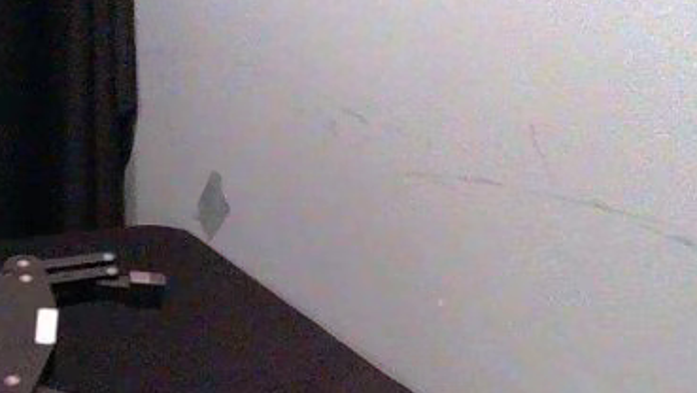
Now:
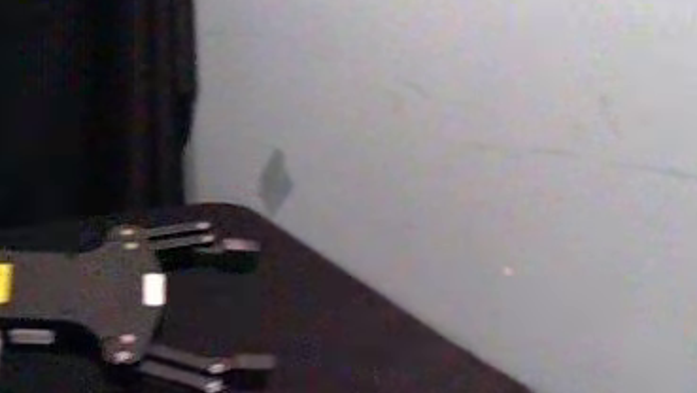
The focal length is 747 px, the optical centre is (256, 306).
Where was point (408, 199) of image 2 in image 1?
[342, 225]
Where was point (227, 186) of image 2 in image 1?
[167, 208]
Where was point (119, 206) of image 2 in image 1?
[54, 229]
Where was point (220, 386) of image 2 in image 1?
out of view
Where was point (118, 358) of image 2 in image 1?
out of view
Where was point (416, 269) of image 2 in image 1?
[350, 296]
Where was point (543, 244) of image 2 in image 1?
[473, 275]
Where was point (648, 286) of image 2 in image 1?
[576, 321]
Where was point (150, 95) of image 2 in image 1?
[87, 111]
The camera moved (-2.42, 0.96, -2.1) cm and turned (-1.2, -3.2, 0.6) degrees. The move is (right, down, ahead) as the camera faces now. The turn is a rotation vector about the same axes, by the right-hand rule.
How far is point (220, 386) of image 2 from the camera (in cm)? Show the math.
In image 1: out of view, so can't triangulate
Depth by eye ≈ 32.6 cm
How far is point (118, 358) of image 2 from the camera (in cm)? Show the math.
In image 1: out of view, so can't triangulate
Depth by eye ≈ 32.2 cm
